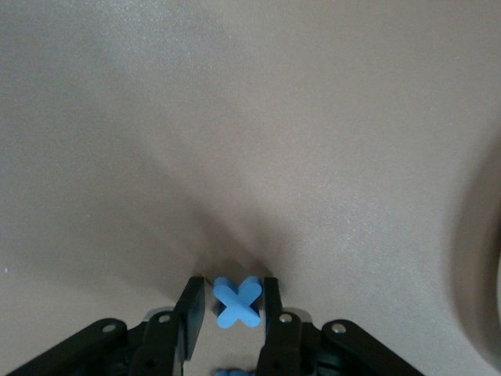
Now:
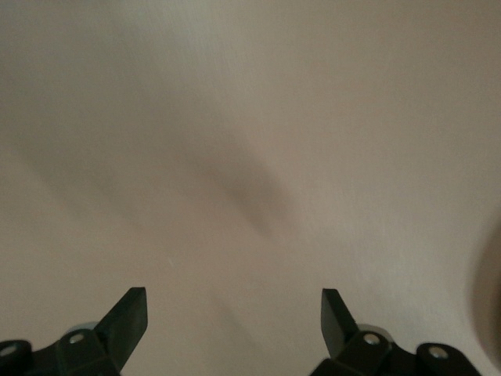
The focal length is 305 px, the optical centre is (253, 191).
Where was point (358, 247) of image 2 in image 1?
[282, 213]
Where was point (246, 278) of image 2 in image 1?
[121, 276]
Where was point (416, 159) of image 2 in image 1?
[356, 67]
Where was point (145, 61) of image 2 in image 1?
out of view
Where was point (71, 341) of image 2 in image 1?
on the gripper
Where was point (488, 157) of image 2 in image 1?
[462, 55]
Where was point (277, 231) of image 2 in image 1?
[156, 199]
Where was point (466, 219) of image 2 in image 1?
[437, 155]
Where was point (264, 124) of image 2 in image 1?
[110, 27]
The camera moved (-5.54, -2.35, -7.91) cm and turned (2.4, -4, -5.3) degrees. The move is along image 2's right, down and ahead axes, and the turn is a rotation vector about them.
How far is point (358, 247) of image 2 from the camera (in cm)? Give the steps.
Same point in image 1: (282, 213)
Lens distortion: small
Without the rotation = (282, 213) rotated by (-2.4, 4, 5.3) degrees = (301, 230)
Parallax in x = 301 - 358 = -57 px
Pixels from centre = 301 - 253 = 48 px
Depth = (focal length · move right - pixels from centre · move ahead) / parallax = (305 · (-5.54) - 48 · (-7.91)) / (-57) = (-1689.7 - (-379.68)) / (-57) = -1310.02 / (-57) = 23.0 cm
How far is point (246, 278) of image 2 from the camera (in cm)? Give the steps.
Same point in image 1: (121, 276)
Lens distortion: small
Without the rotation = (121, 276) rotated by (-2.4, 4, 5.3) degrees = (137, 276)
Parallax in x = 137 - 246 = -109 px
Pixels from centre = 137 - 253 = -116 px
Depth = (focal length · move right - pixels from centre · move ahead) / parallax = (305 · (-5.54) - (-116) · (-7.91)) / (-109) = (-1689.7 - 917.56) / (-109) = -2607.26 / (-109) = 23.9 cm
